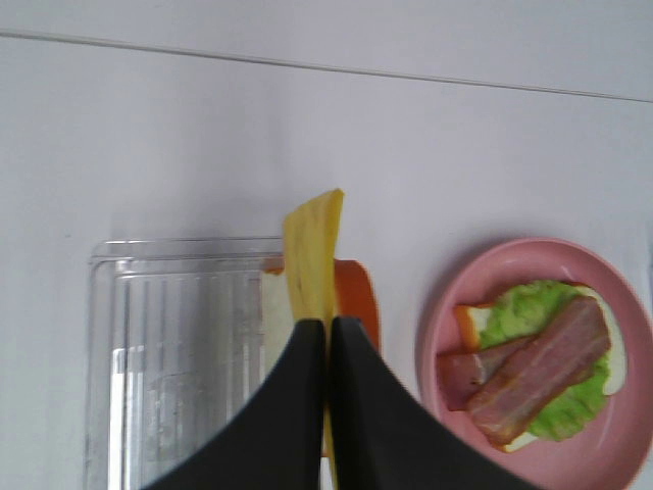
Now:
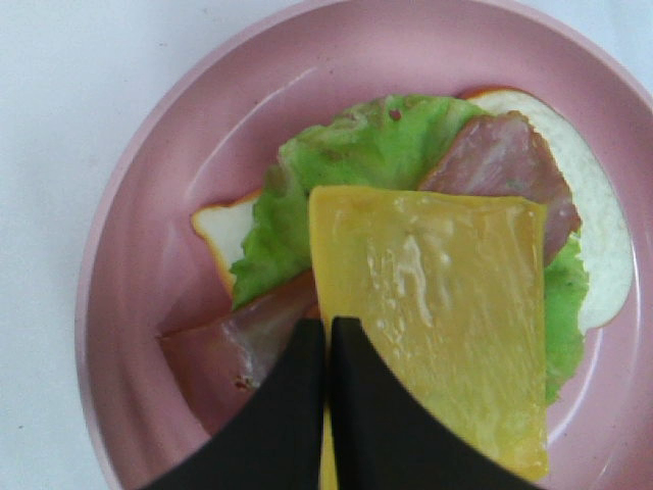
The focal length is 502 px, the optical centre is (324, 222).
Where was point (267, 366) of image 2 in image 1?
[487, 377]
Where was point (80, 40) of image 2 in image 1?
[419, 223]
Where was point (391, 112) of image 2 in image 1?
[547, 285]
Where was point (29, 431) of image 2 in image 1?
hidden
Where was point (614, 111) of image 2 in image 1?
[626, 304]
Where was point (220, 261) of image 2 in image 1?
[474, 329]
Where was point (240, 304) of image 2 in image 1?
[483, 349]
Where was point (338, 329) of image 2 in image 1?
on the gripper
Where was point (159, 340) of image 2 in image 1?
[435, 357]
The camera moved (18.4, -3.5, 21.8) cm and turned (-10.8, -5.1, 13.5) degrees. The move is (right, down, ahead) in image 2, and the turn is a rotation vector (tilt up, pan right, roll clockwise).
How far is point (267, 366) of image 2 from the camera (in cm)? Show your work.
In image 1: (487, 377)
Lens distortion: small
With the camera's turn undone = (487, 377) rotated by (10.8, 5.1, -13.5) degrees = (553, 235)
Disparity in x = 553 − 267 = 286 px
Pixels from centre = 553 − 324 = 229 px
Depth = (focal length × move right − pixels from centre × move ahead) ÷ disparity = (502 × 18.4 − 229 × 21.8) ÷ 286 = (9236.8 − 4992.2) ÷ 286 = 4244.6 ÷ 286 = 14.8 cm
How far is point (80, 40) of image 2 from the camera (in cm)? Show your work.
In image 1: (419, 223)
Lens distortion: small
With the camera's turn undone = (419, 223) rotated by (10.8, 5.1, -13.5) degrees = (455, 98)
Disparity in x = 455 − 80 = 375 px
Pixels from centre = 455 − 324 = 131 px
Depth = (focal length × move right − pixels from centre × move ahead) ÷ disparity = (502 × 18.4 − 131 × 21.8) ÷ 375 = (9236.8 − 2855.8) ÷ 375 = 6381 ÷ 375 = 17.0 cm
